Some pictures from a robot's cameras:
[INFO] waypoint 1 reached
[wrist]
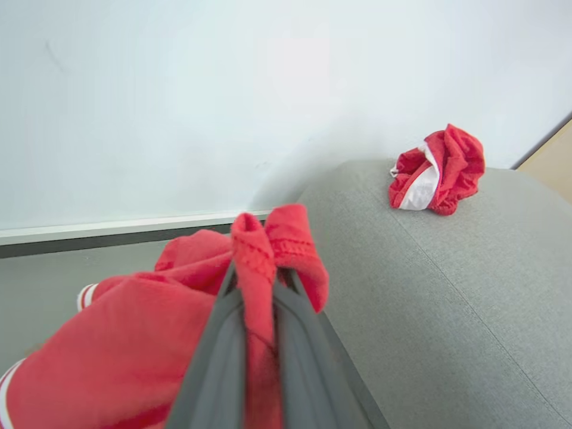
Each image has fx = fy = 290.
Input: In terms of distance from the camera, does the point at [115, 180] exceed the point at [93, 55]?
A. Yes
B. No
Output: A. Yes
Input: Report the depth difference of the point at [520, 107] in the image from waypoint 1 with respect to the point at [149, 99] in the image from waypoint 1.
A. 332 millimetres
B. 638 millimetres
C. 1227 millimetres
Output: B. 638 millimetres
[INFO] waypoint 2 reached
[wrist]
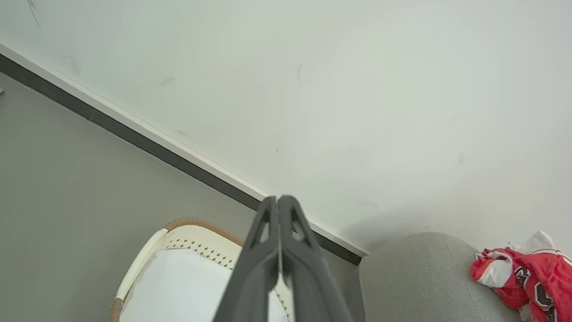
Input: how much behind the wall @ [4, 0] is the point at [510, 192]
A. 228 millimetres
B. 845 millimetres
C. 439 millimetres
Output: A. 228 millimetres
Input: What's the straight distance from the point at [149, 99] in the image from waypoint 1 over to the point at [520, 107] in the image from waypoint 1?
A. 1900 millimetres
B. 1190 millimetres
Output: B. 1190 millimetres
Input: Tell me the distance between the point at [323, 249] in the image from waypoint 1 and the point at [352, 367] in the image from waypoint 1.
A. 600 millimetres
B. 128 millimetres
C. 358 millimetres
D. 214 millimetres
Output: D. 214 millimetres
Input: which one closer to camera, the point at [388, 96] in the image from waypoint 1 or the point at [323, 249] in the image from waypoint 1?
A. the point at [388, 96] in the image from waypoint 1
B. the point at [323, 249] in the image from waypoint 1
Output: B. the point at [323, 249] in the image from waypoint 1
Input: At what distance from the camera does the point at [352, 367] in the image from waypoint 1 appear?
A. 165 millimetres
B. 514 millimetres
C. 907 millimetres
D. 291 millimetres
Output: B. 514 millimetres
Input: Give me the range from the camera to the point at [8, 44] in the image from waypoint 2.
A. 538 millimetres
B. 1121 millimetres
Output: A. 538 millimetres
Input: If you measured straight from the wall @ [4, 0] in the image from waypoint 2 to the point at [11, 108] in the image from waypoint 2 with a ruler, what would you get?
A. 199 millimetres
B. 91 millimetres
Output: A. 199 millimetres
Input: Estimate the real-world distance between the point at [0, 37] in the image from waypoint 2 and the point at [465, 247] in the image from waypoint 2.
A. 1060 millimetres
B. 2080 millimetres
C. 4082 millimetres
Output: A. 1060 millimetres
